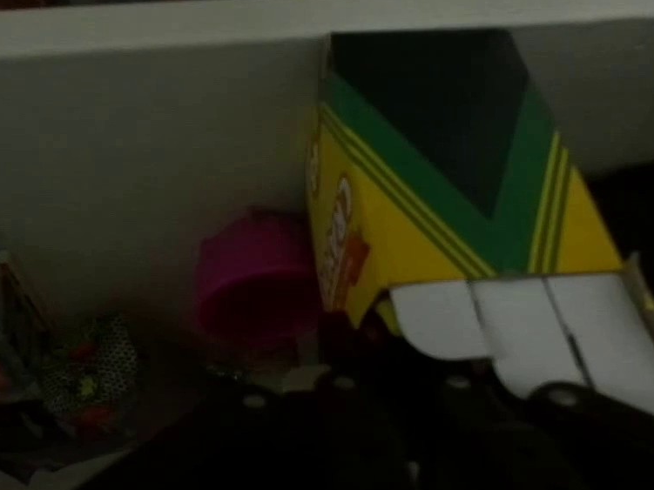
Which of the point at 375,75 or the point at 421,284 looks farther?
the point at 375,75

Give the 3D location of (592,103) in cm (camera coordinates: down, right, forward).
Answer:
(-4.8, 9.0, 23.4)

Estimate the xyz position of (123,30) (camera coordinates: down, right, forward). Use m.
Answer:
(-0.060, -0.057, 0.175)

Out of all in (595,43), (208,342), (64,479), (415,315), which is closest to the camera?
(415,315)

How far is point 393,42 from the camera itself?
18.7 centimetres

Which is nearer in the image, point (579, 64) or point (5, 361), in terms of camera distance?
point (579, 64)

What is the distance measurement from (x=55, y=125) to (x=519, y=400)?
148mm

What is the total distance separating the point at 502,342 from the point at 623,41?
12.2 centimetres

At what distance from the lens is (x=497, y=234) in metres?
0.158

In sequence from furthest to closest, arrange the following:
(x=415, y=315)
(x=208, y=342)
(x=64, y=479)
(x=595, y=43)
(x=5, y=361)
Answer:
(x=64, y=479) > (x=208, y=342) > (x=5, y=361) > (x=595, y=43) > (x=415, y=315)

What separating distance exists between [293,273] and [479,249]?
0.090 meters

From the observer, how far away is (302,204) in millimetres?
244

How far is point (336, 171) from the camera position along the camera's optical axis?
181mm

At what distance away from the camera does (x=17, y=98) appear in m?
0.176

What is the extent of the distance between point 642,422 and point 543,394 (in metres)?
0.016

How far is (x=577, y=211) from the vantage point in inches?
6.51

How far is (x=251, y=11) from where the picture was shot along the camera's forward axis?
186 mm

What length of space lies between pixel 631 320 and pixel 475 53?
0.086 meters

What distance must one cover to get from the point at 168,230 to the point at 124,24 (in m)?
0.084

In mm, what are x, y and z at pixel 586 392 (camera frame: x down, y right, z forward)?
(28, 49, 126)

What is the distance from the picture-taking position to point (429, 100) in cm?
17.8

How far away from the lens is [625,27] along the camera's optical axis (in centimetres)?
20.8
